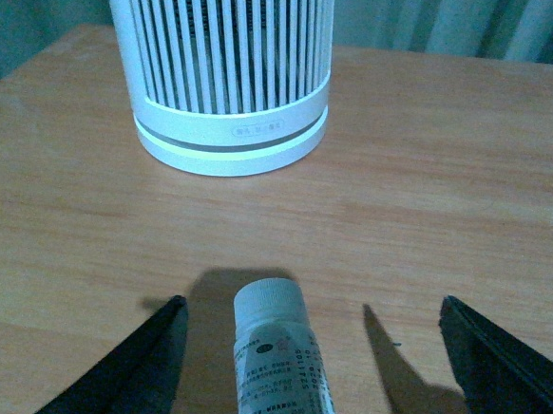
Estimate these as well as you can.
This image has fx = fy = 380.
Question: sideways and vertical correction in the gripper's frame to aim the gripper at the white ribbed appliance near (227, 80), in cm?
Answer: Left by 3.5 centimetres and up by 3.8 centimetres

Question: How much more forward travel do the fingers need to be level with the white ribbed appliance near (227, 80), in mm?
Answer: 126 millimetres

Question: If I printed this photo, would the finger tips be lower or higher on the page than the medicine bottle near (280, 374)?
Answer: Higher

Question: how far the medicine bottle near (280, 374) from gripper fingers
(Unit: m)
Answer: 0.029 metres

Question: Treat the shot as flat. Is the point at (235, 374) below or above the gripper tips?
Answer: Below

